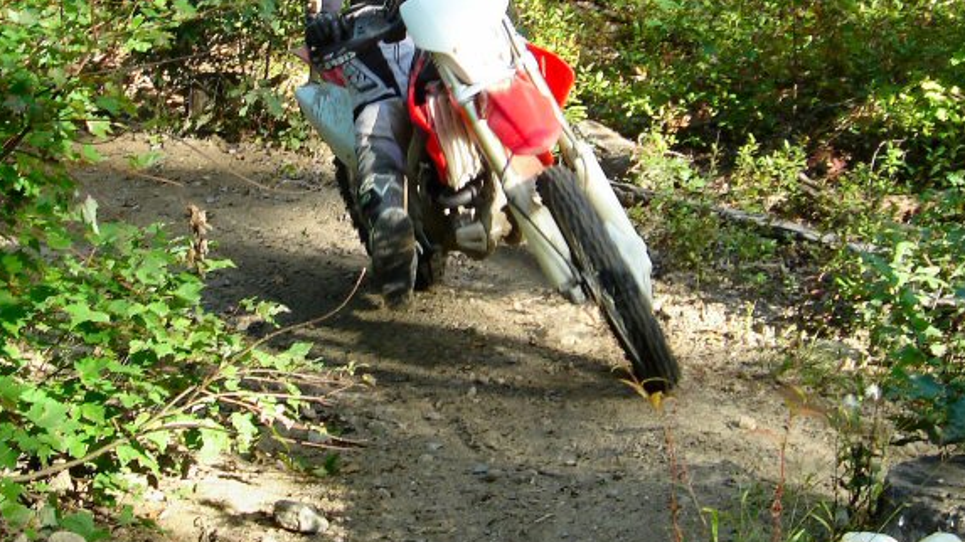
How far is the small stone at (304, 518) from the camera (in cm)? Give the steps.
Edge pixels: (271, 511), (329, 526)
Physical size: about 19.1 cm
Size in pixels = sqrt((329 - 271)^2 + (526 - 511)^2) = 60 px
Focal length: about 1300 px
Distance = focal length * physical size / size in pixels = 1300 * 19.1 / 60 = 413.8 cm
